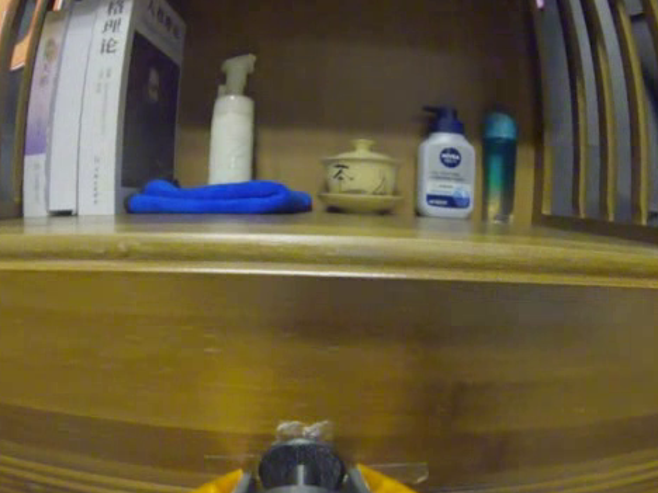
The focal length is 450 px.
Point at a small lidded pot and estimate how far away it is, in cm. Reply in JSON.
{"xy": [360, 173], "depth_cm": 42.2}
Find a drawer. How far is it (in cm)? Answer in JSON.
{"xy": [295, 405], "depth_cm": 14.6}
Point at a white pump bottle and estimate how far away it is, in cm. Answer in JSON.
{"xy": [232, 124], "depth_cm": 44.1}
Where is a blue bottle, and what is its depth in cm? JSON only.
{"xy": [501, 155], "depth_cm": 46.4}
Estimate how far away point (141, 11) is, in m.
0.321
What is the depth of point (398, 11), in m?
0.441
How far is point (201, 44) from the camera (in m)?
0.455
